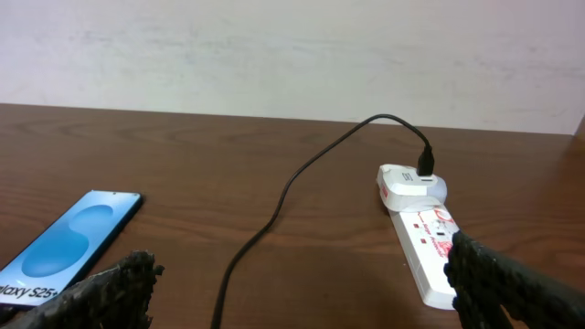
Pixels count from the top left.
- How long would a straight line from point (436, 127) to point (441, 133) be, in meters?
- 0.029 m.
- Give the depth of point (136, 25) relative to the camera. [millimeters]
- 544 mm.
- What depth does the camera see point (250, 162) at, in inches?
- 18.0 in.
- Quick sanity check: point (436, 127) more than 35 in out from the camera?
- No.
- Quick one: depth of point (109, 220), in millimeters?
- 324 mm.
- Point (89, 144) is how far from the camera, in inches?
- 18.9 in.
